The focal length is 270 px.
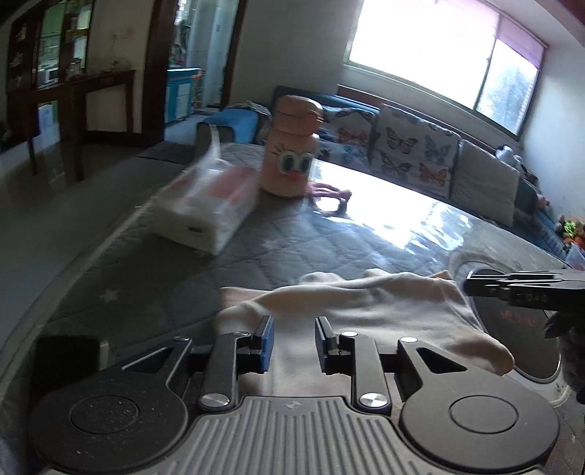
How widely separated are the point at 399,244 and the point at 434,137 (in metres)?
1.63

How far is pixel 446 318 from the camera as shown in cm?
25.9

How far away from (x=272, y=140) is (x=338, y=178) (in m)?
0.21

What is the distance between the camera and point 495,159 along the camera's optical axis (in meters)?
1.56

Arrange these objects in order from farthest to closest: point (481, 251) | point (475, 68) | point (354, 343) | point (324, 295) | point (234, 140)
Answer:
1. point (475, 68)
2. point (234, 140)
3. point (481, 251)
4. point (324, 295)
5. point (354, 343)

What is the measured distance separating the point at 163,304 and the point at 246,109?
1563 millimetres

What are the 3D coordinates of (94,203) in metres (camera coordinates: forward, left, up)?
(1.435, 1.348, 0.360)

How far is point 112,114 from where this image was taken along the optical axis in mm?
1939

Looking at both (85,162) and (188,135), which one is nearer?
(85,162)

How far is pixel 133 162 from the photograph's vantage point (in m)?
1.94

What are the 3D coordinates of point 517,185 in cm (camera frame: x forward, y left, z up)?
(158.4, -177.0, 57.5)

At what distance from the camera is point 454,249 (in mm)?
430

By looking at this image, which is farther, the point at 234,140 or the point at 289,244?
the point at 234,140

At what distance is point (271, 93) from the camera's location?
1.76 m

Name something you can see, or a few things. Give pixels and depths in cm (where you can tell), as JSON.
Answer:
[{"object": "cream garment", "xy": [369, 303], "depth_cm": 25.8}, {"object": "dark phone", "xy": [68, 360]}, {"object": "grey quilted table cover", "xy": [278, 238], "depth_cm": 34.2}]

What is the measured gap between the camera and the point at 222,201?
0.28 m

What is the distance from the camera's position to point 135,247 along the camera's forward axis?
27.4cm

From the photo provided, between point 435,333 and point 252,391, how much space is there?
186 millimetres
